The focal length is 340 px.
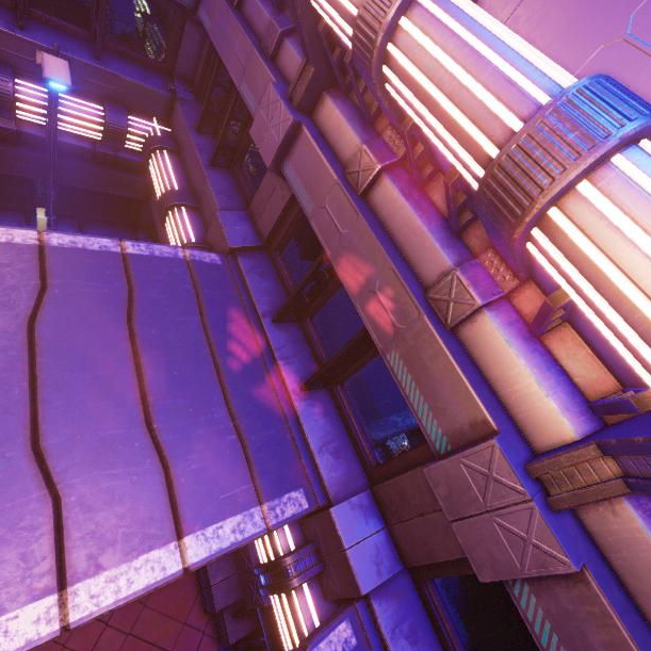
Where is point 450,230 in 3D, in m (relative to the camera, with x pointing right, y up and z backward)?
(1.20, 0.92, -3.30)

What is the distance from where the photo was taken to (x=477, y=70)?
210 cm

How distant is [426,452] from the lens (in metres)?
3.71

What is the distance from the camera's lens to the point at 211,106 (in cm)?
783

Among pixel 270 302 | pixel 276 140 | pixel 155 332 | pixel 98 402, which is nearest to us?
pixel 98 402

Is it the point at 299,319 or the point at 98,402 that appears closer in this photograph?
the point at 98,402

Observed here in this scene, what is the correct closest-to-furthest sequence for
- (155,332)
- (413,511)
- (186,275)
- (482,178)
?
(482,178), (413,511), (155,332), (186,275)

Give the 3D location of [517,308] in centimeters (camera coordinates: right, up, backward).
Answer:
(162, 14, -290)

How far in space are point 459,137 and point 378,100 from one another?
1.35m

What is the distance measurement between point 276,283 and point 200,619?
7011 mm

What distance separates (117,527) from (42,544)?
0.50 m

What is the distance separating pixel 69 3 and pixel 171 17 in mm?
1810

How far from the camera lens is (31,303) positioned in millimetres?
3579

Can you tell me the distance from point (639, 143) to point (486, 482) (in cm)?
225

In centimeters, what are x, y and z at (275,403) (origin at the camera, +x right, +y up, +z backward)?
(-67, -104, -456)

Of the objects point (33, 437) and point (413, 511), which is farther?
point (413, 511)

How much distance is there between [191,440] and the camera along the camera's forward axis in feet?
12.0

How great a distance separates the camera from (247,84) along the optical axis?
5278 millimetres

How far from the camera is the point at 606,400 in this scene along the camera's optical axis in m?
2.21

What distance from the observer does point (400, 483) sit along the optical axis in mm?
3839

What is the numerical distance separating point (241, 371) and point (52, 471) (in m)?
2.12

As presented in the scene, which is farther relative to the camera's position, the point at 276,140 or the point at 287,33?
the point at 287,33

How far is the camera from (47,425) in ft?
10.0
